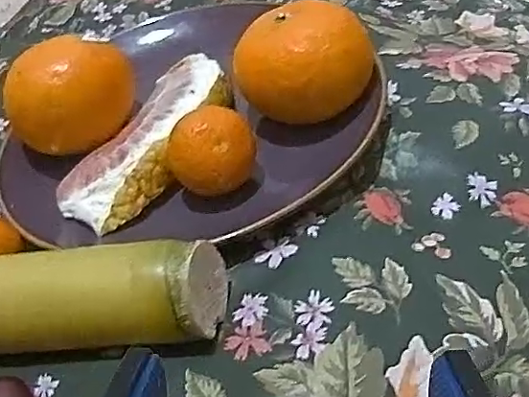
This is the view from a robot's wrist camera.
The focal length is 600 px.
Query: The plate located at (302, 162) is fixed in place; which horizontal direction should the tiny orange located at (212, 150) be shifted to reach it?
Result: right
Query: Is the measured width of the tiny orange located at (212, 150) below 2cm? Yes or no?
Result: no
